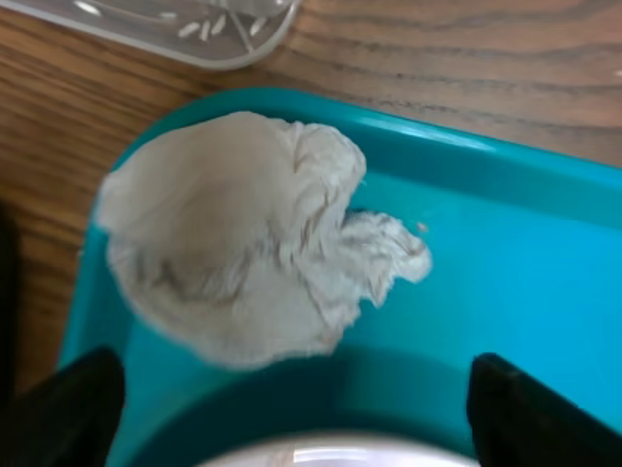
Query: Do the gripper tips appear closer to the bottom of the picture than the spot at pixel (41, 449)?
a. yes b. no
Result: b. no
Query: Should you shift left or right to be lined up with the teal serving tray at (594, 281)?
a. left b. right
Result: b. right
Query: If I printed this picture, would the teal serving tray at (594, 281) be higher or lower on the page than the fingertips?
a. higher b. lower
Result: a. higher
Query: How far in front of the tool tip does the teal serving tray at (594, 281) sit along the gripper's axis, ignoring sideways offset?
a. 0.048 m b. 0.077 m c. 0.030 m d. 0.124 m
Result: a. 0.048 m
